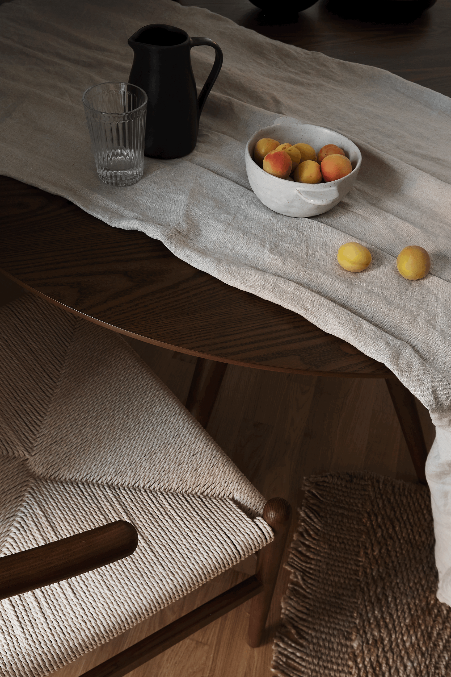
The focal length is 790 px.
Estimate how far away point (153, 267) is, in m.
1.048
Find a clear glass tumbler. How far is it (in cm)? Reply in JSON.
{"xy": [116, 130], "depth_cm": 108.3}
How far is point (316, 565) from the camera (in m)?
1.536
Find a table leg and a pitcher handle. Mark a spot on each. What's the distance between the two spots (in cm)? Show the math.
Table leg: pixel (410, 424), depth ≈ 150.2 cm
Pitcher handle: pixel (211, 72), depth ≈ 118.0 cm
Offset in the image plane ≈ 66.9 cm
Depth offset = 150.2 - 118.0 = 32.2 cm
Distance = √(offset in the image plane² + depth offset²) = √(66.9² + 32.2²) = 74.2 cm
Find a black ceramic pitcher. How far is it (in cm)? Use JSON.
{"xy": [170, 87], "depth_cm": 110.5}
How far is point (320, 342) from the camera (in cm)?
98.4
